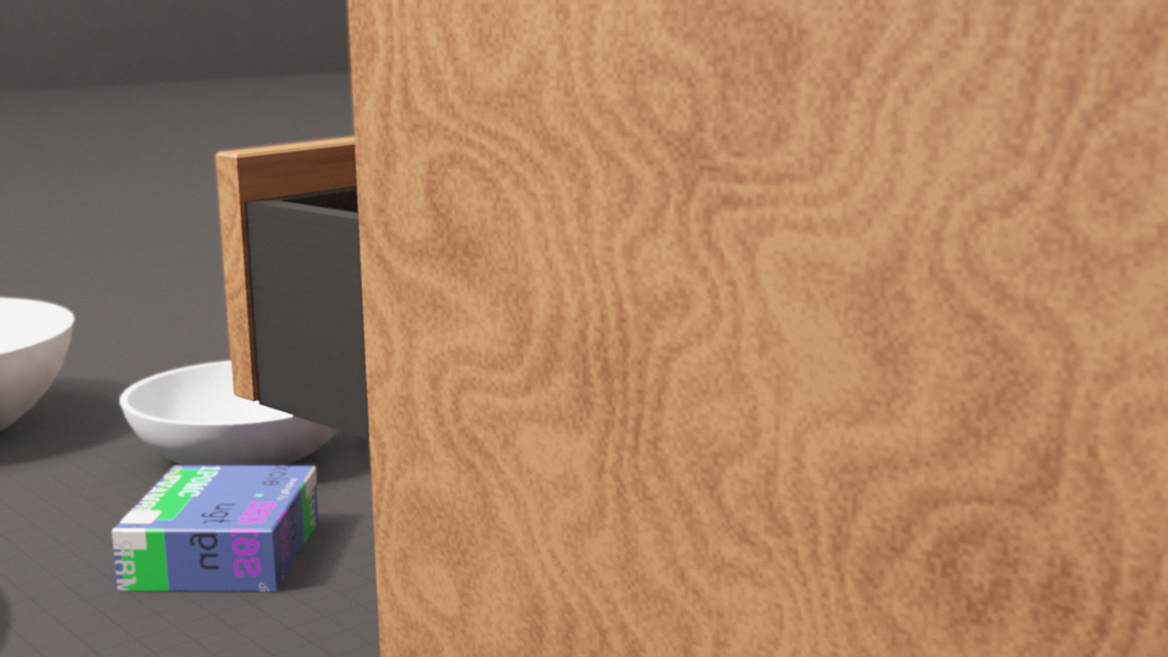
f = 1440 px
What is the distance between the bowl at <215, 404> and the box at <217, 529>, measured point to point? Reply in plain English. Somewhere around 23.5 cm.
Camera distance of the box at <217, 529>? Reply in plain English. It's 62.8 cm away.
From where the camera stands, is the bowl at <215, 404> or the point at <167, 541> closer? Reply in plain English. The point at <167, 541> is closer.
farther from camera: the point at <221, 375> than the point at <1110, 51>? Yep.
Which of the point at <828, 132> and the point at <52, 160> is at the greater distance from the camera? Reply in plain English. The point at <52, 160> is farther.
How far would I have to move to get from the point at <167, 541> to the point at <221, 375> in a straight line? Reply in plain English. ~24.0 cm
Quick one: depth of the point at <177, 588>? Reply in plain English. That's 63.4 cm.
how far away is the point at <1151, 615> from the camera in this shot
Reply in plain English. That's 27.6 cm.
